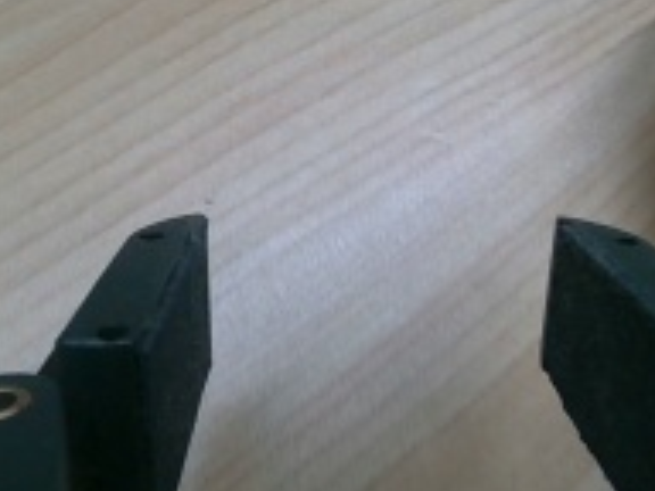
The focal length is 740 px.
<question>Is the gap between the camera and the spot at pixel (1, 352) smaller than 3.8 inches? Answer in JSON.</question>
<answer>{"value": false}</answer>
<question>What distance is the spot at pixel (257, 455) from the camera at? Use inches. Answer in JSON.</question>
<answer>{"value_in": 4.6}</answer>
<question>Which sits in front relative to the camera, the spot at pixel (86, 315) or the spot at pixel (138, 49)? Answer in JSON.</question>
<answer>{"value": "spot at pixel (86, 315)"}</answer>
